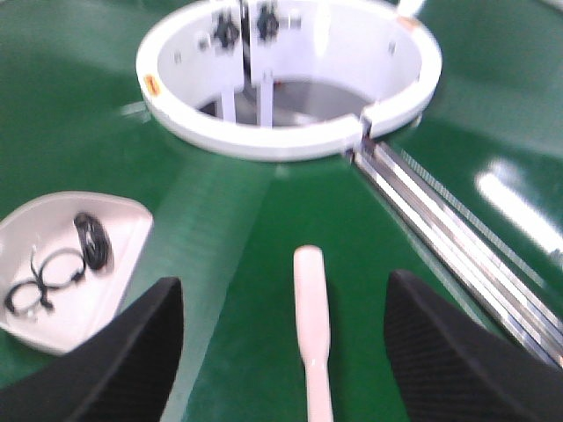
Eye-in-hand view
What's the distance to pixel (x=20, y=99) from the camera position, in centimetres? approx. 86.3 cm
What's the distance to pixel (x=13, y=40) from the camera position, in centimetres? approx. 101.0 cm
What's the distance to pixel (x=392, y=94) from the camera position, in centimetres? approx. 103.7 cm
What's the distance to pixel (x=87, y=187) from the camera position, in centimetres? approx. 70.5 cm
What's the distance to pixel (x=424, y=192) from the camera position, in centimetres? approx. 71.6 cm
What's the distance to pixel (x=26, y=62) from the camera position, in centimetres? approx. 95.1 cm
